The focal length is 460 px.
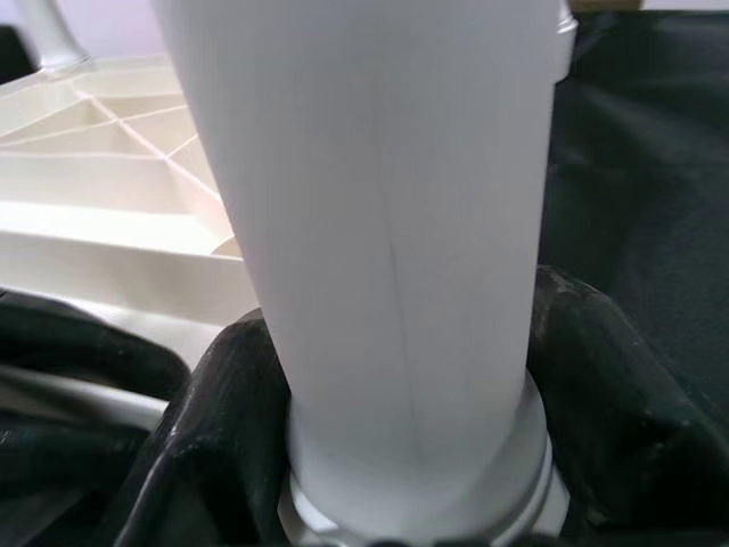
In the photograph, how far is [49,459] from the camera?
86 mm

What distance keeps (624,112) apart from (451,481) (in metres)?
0.277

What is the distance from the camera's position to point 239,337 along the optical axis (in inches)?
2.75

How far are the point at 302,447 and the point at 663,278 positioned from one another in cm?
14.5

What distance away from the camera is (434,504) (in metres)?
0.061

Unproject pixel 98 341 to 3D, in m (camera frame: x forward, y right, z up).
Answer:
(0.110, -0.063, -0.018)

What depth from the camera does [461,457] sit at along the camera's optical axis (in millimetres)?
60

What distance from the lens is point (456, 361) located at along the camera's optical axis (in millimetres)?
54

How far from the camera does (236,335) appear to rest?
0.234ft

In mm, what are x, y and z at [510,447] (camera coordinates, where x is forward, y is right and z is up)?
(64, 20, -25)

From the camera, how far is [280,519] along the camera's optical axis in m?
0.067

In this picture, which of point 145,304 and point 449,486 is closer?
point 449,486

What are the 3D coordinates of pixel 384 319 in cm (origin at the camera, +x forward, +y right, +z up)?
(5.2, 0.2, -0.6)

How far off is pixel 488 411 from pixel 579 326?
0.018 metres

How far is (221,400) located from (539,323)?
4.7 centimetres

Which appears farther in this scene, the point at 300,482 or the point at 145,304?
the point at 145,304

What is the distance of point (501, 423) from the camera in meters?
0.062

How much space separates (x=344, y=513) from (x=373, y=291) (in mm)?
34

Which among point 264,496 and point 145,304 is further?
point 145,304

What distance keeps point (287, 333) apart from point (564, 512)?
4.7 cm

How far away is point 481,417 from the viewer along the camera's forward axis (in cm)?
5.9
